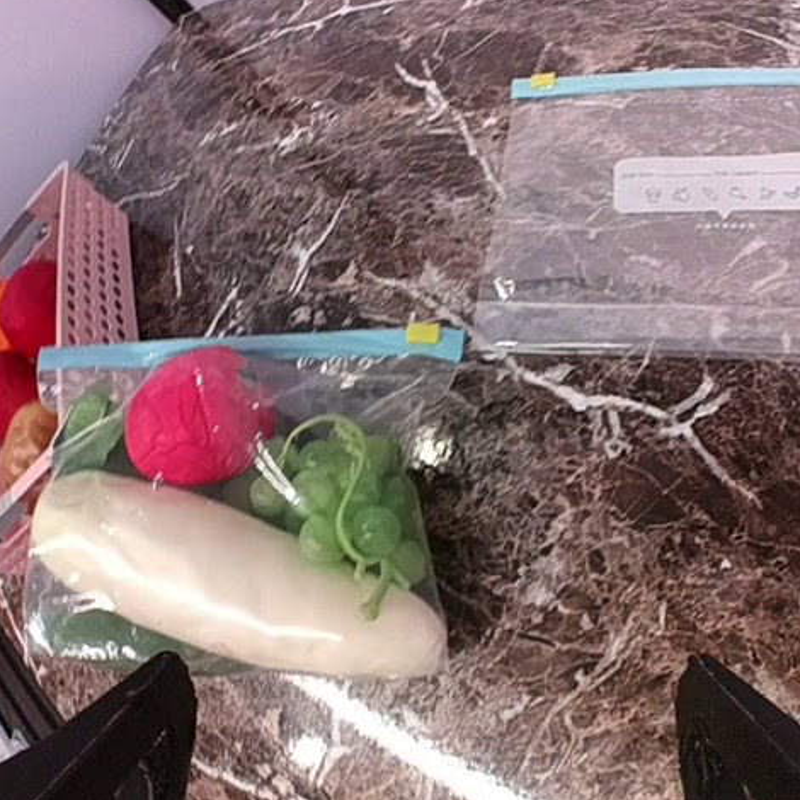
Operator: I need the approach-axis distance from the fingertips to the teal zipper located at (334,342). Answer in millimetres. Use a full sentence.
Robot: The along-axis distance from the fingertips to the teal zipper located at (334,342) works out to 188 mm.
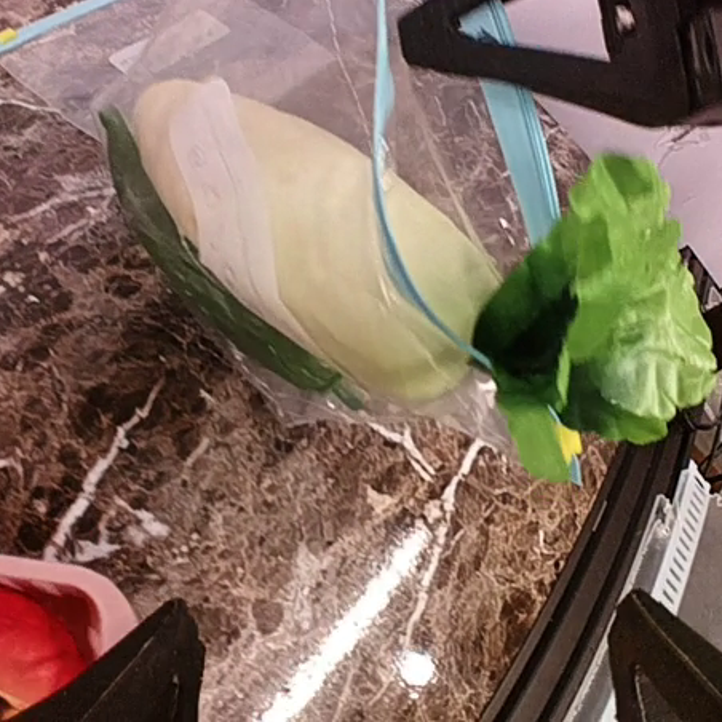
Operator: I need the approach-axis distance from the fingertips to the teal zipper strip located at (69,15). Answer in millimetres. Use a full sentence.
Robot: The along-axis distance from the fingertips to the teal zipper strip located at (69,15) works out to 312 mm.
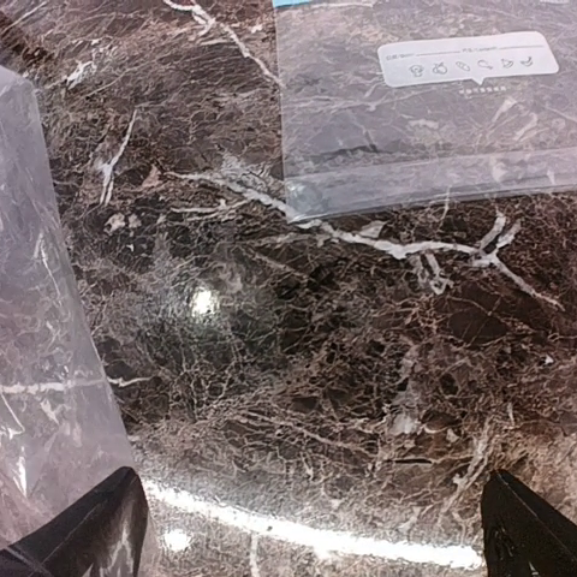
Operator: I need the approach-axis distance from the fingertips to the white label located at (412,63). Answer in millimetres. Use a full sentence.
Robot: The along-axis distance from the fingertips to the white label located at (412,63) works out to 189 mm.
